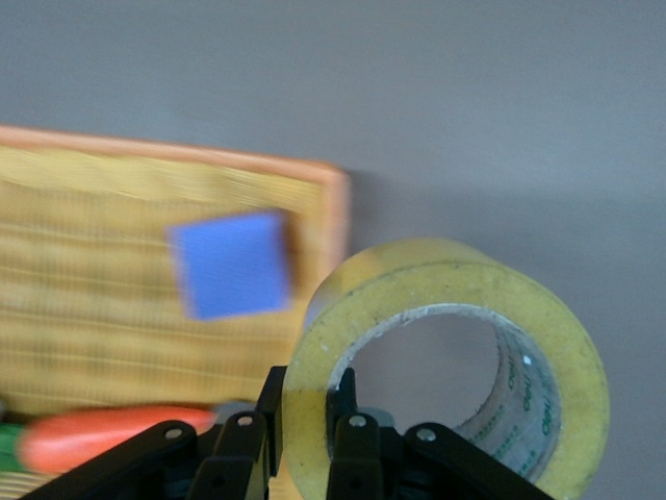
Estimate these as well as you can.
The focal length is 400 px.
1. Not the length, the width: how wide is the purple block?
7 cm
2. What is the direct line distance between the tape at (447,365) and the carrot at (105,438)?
28 cm
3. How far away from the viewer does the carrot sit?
31 cm
